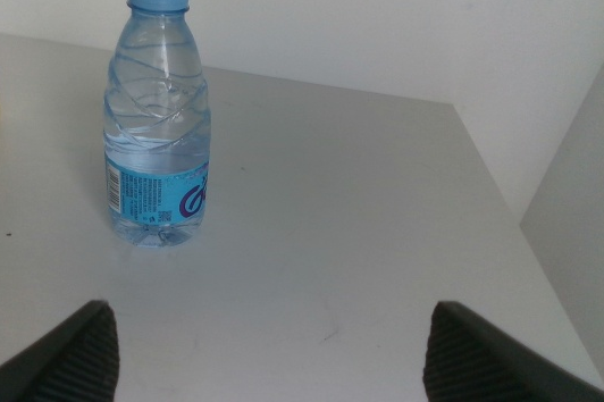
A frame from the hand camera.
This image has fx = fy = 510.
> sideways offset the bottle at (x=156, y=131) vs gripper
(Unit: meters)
0.060 m left
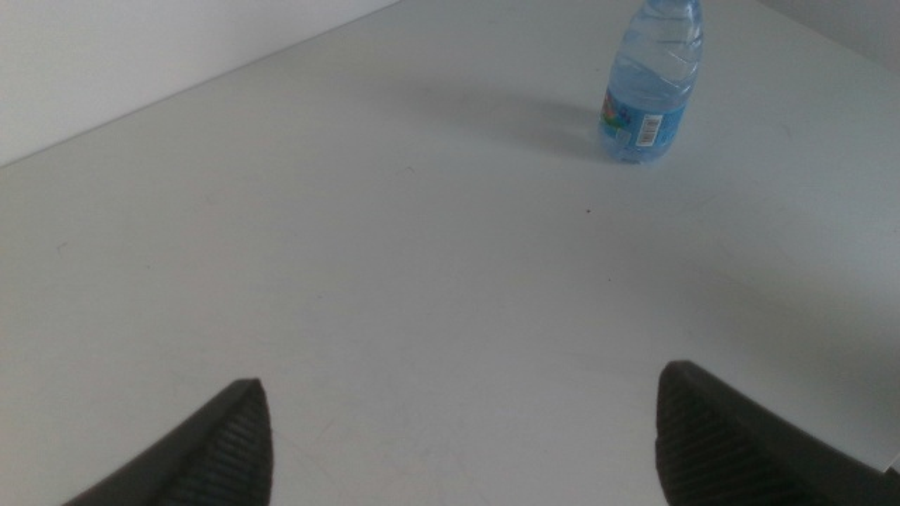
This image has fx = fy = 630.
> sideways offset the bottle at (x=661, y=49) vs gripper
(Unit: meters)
0.152 m right
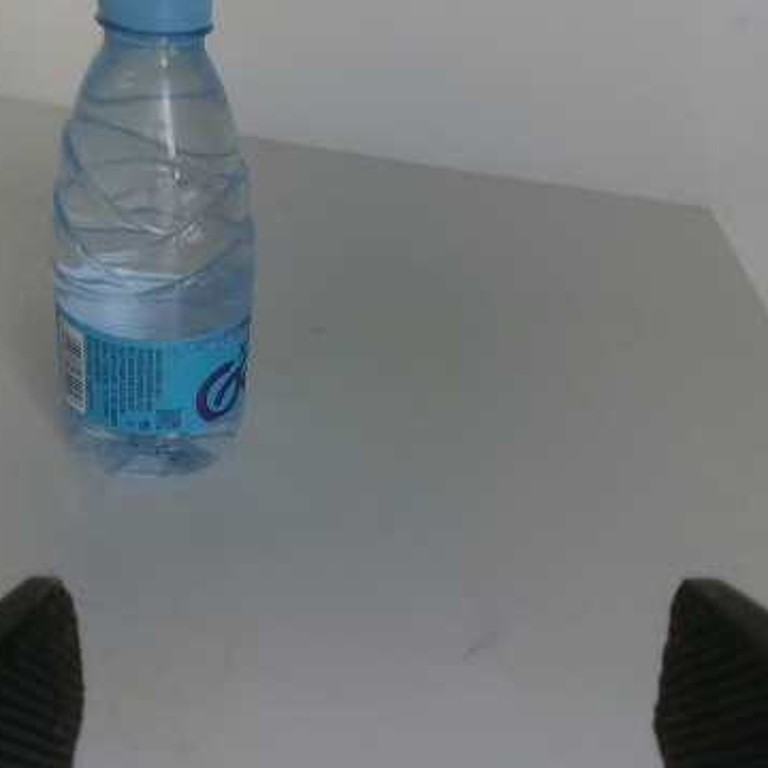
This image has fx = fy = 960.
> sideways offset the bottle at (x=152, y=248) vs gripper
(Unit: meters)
0.059 m left
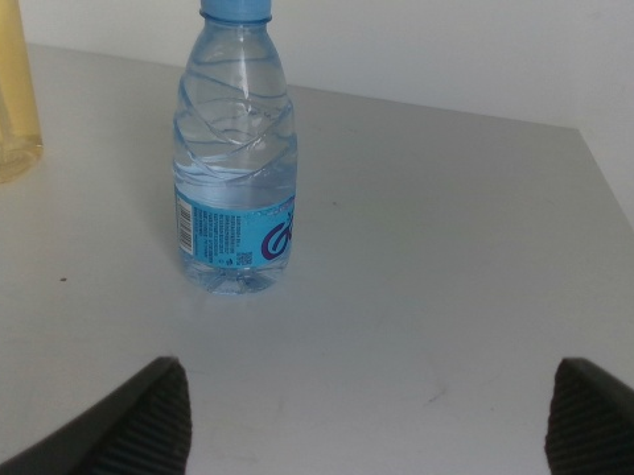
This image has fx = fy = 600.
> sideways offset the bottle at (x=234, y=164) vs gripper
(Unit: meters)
0.060 m left
